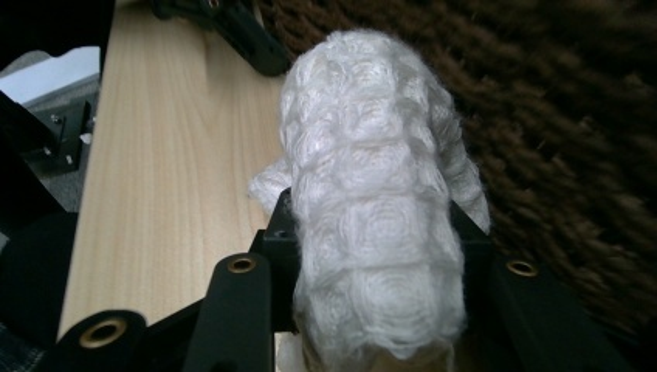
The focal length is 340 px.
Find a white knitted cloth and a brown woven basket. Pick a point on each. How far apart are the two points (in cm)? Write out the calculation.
White knitted cloth: at (375, 166), depth ~ 6.7 cm
Brown woven basket: at (544, 64), depth ~ 6.4 cm
Offset in the image plane ~ 3.7 cm
Depth offset = 6.7 - 6.4 = 0.3 cm
Total distance = sqrt(offset in the image plane**2 + depth offset**2) = sqrt(3.7**2 + 0.3**2) = 3.7 cm
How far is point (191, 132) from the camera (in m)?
0.188
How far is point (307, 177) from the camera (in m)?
0.073
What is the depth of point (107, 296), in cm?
14.2
